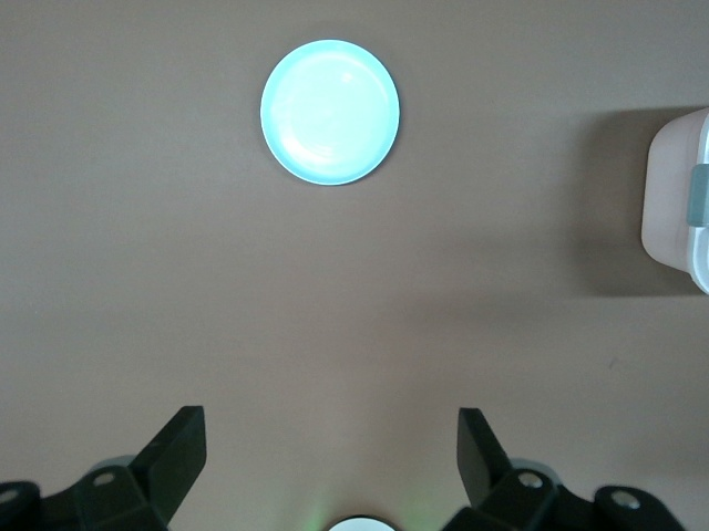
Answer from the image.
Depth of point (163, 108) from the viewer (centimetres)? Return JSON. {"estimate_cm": 59.2}
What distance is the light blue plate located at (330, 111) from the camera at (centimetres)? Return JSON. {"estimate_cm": 57.6}
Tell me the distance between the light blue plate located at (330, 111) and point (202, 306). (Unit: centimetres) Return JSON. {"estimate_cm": 34.0}
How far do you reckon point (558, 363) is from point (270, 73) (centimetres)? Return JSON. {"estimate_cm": 58.6}
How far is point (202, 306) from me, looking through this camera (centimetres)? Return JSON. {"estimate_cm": 64.3}
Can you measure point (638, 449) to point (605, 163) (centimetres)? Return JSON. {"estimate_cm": 44.3}
